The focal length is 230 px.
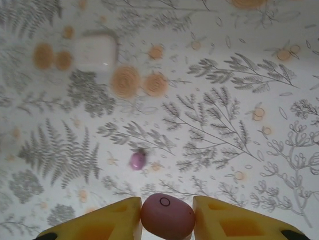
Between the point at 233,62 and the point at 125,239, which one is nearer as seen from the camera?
the point at 125,239

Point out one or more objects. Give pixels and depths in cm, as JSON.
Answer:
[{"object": "small white case", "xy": [97, 51], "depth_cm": 27.4}, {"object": "pink earbud", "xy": [167, 216], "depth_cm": 8.3}]

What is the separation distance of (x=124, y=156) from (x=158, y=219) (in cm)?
21.0

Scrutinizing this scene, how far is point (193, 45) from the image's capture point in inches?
9.85

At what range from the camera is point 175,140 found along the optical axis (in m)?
0.261

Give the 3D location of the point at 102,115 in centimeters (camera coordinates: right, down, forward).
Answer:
(-7.6, -0.6, 29.8)

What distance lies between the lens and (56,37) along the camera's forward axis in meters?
0.325

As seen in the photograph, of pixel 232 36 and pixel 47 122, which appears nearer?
pixel 232 36

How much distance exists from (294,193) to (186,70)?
0.168 meters

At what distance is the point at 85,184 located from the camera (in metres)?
0.312

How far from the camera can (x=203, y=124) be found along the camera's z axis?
9.77 inches

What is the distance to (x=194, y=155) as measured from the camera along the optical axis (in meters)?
0.253

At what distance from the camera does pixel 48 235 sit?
0.208ft

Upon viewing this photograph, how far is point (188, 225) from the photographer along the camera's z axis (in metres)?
0.084

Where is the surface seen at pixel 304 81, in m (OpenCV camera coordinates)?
(0.139, -0.037, 0.210)

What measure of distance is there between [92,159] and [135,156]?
0.245 feet

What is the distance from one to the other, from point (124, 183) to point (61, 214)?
0.122 metres

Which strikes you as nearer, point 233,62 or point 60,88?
point 233,62
